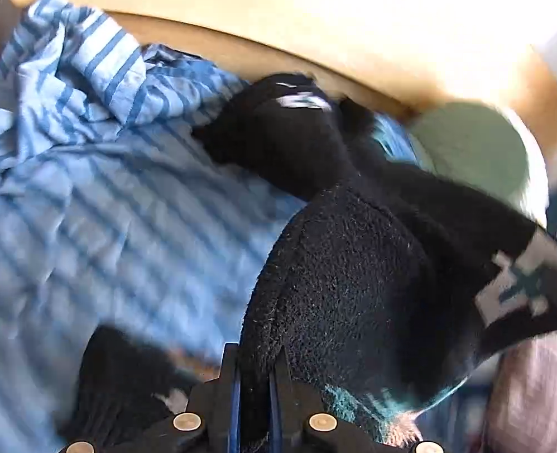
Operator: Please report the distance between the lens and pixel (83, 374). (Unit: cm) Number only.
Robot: 21.6
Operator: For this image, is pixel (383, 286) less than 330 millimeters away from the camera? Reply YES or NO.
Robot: YES
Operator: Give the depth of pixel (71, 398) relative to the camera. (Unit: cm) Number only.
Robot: 20.2
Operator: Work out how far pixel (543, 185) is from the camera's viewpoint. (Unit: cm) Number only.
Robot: 47.1
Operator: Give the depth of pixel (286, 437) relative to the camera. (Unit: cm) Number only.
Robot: 6.7
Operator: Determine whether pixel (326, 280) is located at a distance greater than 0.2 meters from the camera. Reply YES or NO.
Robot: NO
